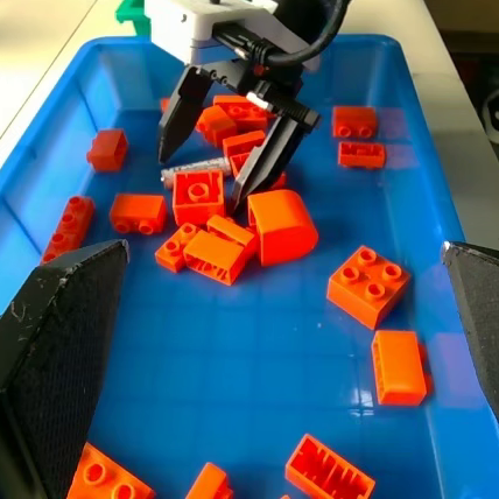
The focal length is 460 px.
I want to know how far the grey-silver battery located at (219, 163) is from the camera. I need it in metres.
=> 0.300 m
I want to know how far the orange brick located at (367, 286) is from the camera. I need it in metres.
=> 0.222 m
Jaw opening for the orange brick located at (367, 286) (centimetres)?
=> 3.1 cm
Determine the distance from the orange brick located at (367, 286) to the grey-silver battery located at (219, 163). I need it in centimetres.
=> 12.9 cm
